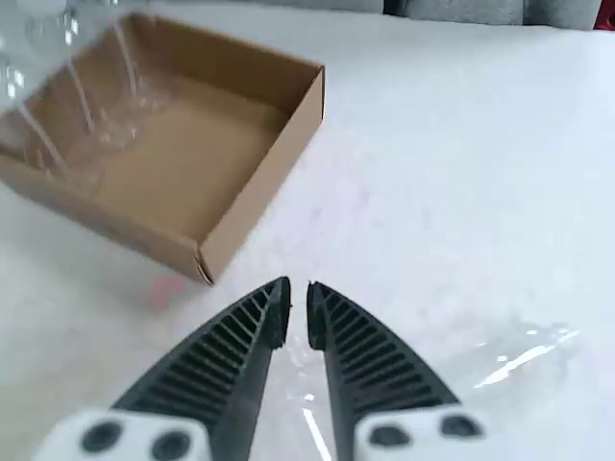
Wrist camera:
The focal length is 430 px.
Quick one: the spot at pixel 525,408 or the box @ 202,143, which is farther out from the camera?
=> the box @ 202,143
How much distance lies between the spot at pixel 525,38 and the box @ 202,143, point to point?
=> ~34.1 centimeters
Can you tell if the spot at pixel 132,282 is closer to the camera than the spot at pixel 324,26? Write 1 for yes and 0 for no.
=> 1
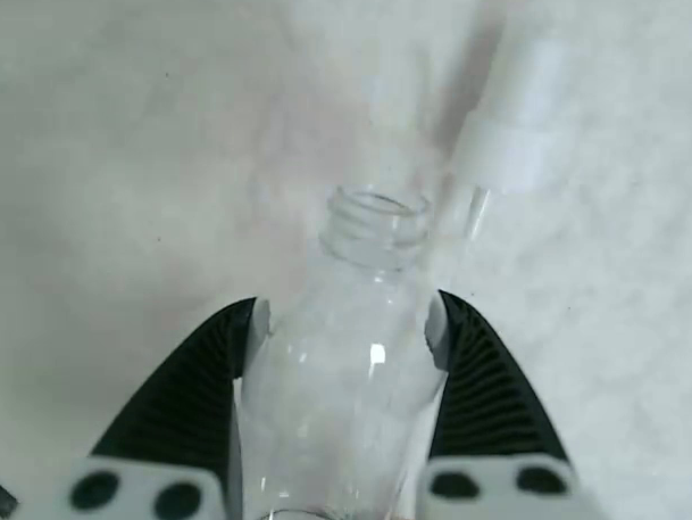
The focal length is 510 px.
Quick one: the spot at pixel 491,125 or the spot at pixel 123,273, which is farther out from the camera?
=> the spot at pixel 123,273
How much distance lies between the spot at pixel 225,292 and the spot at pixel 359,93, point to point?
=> ~8.6 centimeters
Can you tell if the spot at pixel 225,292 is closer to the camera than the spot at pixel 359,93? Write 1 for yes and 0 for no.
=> 0
